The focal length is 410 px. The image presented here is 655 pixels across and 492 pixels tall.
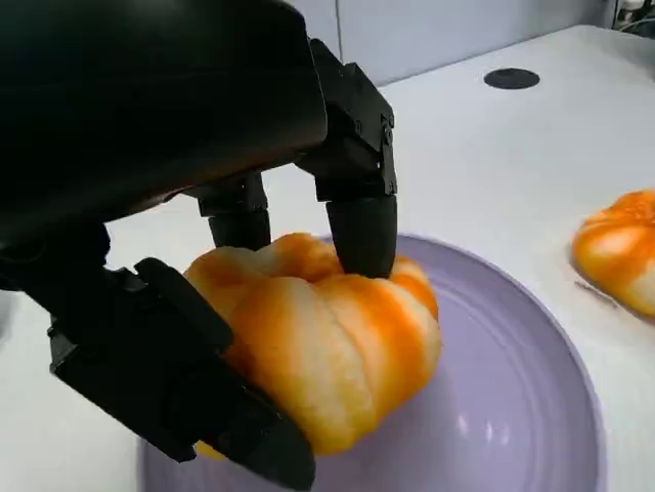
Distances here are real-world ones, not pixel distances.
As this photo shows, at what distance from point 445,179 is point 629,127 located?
6.69 inches

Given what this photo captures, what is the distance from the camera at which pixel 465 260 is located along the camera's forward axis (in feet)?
0.75

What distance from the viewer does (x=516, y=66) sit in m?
0.45

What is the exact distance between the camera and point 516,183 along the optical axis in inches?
12.12

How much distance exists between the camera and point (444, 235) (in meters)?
0.28

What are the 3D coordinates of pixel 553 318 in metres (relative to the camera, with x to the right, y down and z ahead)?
(0.105, 0.034, 0.190)

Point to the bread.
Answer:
[318, 350]

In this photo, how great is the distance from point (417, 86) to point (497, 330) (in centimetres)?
33.3

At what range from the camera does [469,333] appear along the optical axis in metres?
0.21

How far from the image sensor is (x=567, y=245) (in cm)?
25.7

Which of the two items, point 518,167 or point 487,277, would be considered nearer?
point 487,277

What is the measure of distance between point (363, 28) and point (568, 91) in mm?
219

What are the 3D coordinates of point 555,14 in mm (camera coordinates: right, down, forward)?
(283, -298, 508)

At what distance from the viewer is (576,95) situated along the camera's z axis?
0.39 metres

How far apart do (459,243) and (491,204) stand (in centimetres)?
4.9

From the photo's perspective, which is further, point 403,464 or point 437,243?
point 437,243

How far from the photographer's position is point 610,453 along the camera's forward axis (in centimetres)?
17.2

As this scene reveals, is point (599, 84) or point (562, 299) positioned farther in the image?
point (599, 84)

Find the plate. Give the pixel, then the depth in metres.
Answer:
(522, 411), 0.182 metres
